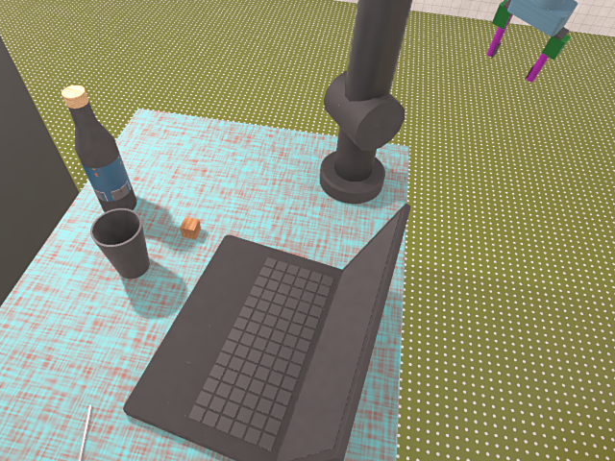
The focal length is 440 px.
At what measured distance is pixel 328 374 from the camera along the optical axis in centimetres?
49.9

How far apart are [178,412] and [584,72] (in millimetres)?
2693

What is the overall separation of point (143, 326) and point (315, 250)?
0.292 meters

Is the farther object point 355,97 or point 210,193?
point 210,193

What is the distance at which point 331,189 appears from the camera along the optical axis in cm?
79.9

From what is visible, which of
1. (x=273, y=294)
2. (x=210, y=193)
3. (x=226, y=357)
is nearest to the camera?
(x=226, y=357)

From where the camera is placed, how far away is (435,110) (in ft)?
7.004

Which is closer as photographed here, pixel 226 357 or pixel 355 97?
pixel 226 357

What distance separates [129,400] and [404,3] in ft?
2.014

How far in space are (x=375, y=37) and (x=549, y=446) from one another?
1.169m

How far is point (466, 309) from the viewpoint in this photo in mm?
1455

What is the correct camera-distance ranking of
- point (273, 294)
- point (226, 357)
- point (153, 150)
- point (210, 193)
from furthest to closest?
1. point (153, 150)
2. point (210, 193)
3. point (273, 294)
4. point (226, 357)

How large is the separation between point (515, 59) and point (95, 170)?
2.463 meters

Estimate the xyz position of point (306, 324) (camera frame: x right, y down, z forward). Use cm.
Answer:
(-0.3, 13.5, 63.9)

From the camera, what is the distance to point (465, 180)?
1.841 m

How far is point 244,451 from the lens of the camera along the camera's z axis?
20.83 inches

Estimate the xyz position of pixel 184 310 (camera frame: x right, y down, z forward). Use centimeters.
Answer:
(-18.0, 11.7, 64.3)

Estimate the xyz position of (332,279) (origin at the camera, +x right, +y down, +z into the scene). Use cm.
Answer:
(3.9, 7.5, 69.0)

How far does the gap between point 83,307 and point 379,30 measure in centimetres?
57.5

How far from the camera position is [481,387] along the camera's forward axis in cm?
129.4

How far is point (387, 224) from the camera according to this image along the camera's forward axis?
0.586 m

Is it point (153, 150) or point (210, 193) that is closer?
point (210, 193)

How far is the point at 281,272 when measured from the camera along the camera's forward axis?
0.693m
